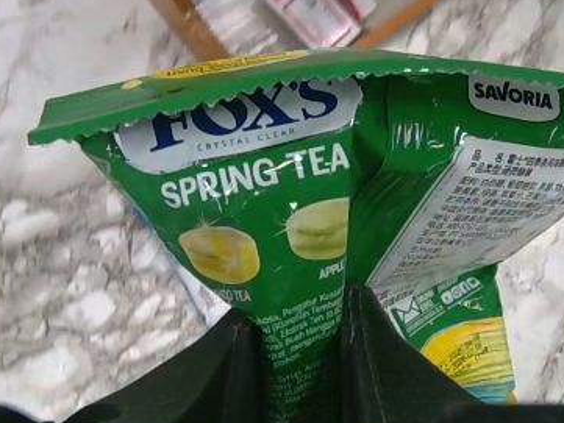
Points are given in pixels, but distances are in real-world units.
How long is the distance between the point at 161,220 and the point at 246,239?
0.050 ft

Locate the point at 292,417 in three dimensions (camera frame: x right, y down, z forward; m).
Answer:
(0.002, 0.043, 0.128)

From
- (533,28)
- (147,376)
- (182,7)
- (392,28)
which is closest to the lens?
(147,376)

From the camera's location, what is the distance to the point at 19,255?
1.318ft

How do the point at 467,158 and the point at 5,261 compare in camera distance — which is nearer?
the point at 467,158

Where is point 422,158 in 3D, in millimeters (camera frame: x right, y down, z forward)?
(27, -10, 115)

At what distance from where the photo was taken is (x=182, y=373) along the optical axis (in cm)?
9.1

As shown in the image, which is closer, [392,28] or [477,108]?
[477,108]

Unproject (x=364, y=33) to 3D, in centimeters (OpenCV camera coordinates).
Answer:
(5.9, -12.6, 43.3)

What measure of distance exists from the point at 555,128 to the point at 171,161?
74 mm

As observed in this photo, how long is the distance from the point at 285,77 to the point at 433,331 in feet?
0.34

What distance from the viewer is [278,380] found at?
122 mm

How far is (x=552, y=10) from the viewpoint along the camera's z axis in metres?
0.47

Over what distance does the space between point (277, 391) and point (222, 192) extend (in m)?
0.04

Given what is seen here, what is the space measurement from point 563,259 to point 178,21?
1.056ft

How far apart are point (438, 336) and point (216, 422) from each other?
0.332 ft

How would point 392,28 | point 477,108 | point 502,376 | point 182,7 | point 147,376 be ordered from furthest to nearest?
point 392,28 > point 182,7 > point 502,376 > point 477,108 > point 147,376

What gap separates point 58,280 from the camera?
0.40 m

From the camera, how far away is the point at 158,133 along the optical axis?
10.3 cm

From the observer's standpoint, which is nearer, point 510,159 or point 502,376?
point 510,159

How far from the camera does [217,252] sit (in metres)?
0.11

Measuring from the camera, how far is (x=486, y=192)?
0.13m

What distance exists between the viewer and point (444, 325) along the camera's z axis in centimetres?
17.3
